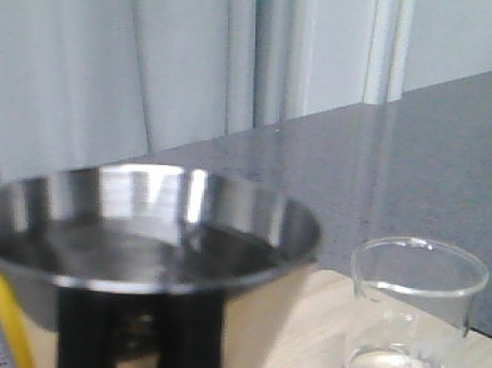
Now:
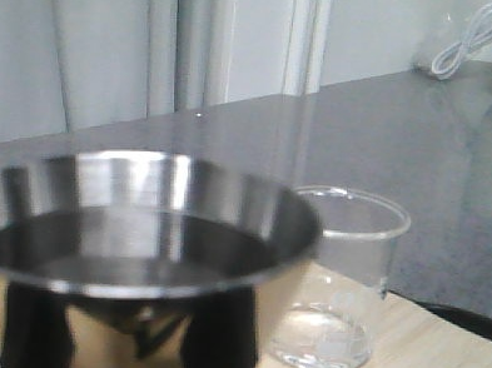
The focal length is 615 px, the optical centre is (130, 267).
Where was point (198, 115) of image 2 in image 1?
[276, 131]
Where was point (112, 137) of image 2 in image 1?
[192, 157]
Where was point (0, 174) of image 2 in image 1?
moved
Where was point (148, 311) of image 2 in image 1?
moved
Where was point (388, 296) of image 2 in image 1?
[469, 334]
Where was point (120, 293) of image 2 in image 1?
moved
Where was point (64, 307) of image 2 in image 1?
moved
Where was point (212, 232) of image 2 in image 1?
moved
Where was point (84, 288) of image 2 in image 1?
moved
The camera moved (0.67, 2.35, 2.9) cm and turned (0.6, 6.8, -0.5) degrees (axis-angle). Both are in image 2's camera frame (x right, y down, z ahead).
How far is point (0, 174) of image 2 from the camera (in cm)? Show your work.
Same point in image 1: it moved, so can't triangulate
Depth by eye ~ 9.0 cm
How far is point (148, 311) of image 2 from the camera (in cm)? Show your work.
Same point in image 1: it moved, so can't triangulate
Depth by eye ~ 6.0 cm
